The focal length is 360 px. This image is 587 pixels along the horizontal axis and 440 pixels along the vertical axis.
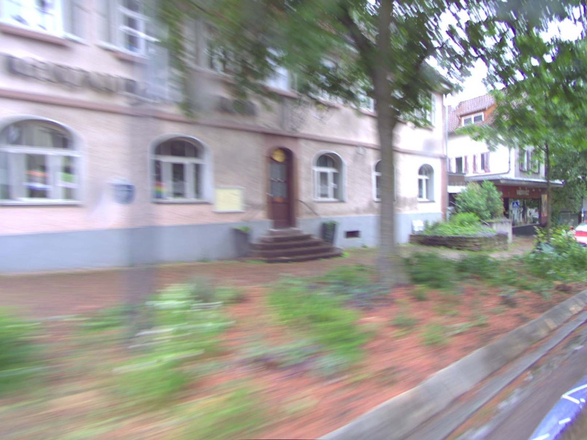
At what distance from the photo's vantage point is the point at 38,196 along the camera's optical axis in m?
13.6

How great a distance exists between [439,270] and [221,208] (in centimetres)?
622

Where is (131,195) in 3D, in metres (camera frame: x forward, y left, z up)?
(8.58, 3.88, 0.56)

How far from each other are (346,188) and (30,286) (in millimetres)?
10128

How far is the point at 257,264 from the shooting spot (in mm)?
9253

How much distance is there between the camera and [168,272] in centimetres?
768

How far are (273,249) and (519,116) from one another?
6404 millimetres

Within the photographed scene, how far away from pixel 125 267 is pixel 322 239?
5.80 meters

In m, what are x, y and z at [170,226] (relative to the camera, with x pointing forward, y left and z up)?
(9.06, 3.11, -0.15)

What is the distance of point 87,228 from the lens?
7877 millimetres

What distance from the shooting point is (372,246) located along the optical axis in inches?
538

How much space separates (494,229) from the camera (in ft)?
50.7

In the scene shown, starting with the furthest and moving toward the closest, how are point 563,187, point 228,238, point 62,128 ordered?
point 563,187
point 228,238
point 62,128

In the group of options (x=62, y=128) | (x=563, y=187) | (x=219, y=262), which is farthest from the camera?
(x=563, y=187)

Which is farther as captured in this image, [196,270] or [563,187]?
[563,187]

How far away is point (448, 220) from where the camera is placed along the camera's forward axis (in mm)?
16820

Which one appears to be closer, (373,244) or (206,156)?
(206,156)

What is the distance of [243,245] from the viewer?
10.1 m

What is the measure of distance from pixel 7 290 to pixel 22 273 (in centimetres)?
132

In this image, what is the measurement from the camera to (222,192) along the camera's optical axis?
33.2 ft

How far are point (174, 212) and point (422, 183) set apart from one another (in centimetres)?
1295

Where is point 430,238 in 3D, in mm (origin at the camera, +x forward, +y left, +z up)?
(15438, -5733, -739)

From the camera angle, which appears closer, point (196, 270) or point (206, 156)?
point (196, 270)
